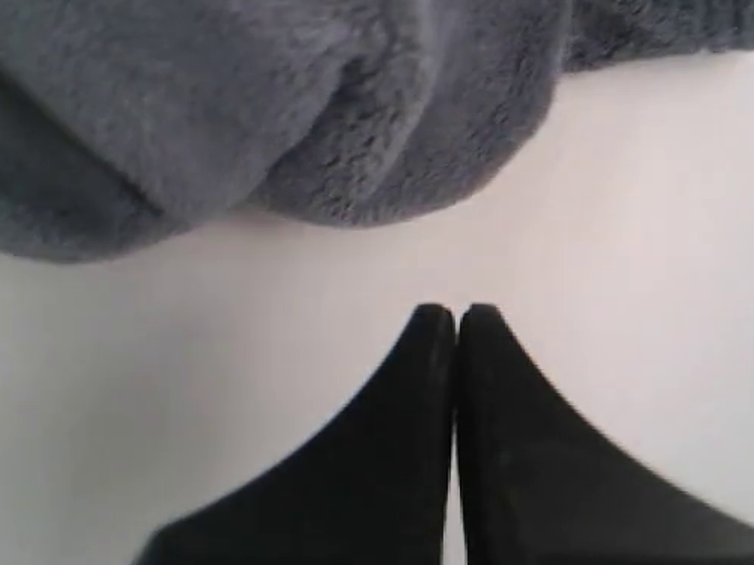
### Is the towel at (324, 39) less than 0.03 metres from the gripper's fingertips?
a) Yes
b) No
b

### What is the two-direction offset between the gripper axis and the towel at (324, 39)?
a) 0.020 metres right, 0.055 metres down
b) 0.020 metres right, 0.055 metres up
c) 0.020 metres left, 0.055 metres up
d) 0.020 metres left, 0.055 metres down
c

